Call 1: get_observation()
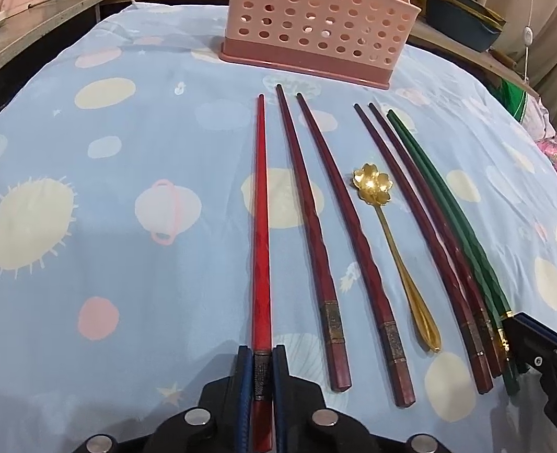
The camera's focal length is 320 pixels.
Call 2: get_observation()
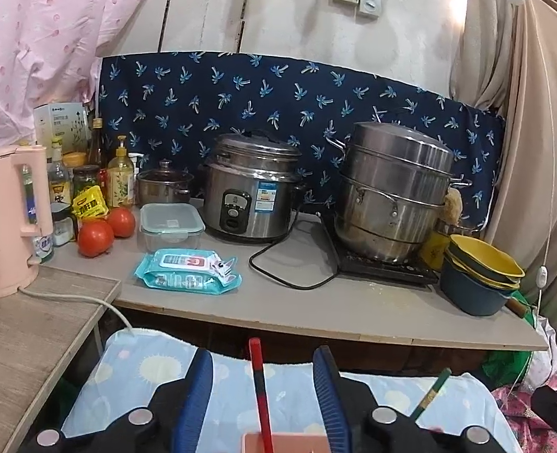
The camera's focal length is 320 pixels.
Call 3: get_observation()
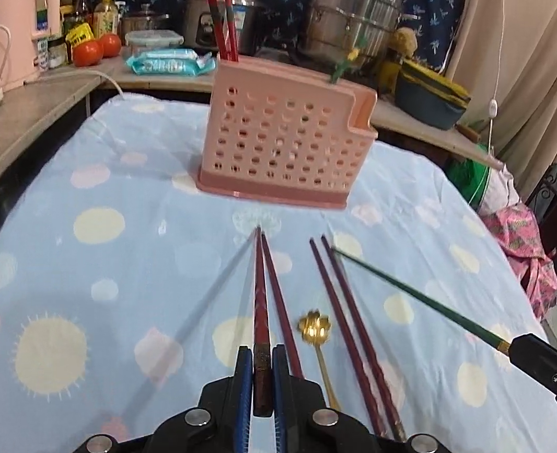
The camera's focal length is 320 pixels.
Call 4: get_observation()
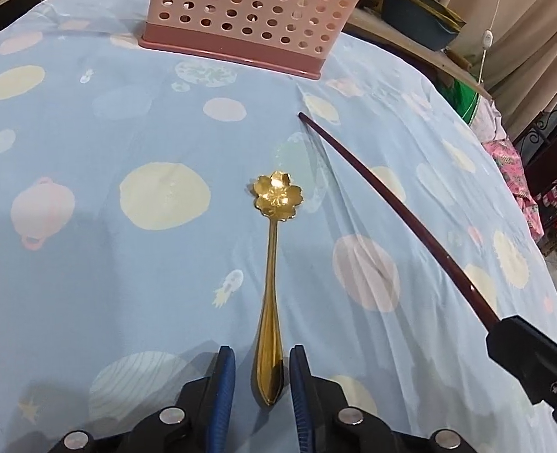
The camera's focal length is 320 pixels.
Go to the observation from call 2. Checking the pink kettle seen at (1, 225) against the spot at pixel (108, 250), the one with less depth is the pink kettle seen at (1, 225).
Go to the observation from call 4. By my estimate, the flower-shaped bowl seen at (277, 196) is eighteen centimetres from the camera.
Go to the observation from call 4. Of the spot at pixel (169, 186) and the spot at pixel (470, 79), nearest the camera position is the spot at pixel (169, 186).
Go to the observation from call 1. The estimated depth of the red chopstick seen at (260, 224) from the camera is sixteen centimetres.
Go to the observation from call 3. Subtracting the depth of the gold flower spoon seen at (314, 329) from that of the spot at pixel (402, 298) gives six centimetres.
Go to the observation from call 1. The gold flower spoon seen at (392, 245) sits seventeen centimetres from the camera.
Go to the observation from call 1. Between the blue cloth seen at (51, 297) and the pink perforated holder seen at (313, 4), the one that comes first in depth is the blue cloth.
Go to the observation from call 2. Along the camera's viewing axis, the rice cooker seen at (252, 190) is seventy-seven centimetres out.
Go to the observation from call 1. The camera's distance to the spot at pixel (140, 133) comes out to nineteen centimetres.
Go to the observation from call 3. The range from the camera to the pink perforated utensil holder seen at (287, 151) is thirty-three centimetres.
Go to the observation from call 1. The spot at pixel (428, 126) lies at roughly twenty-eight centimetres from the camera.
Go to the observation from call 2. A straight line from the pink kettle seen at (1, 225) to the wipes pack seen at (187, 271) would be thirty-five centimetres long.
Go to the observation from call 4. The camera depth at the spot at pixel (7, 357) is eight centimetres.
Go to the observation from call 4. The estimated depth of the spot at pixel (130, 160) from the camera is sixteen centimetres.
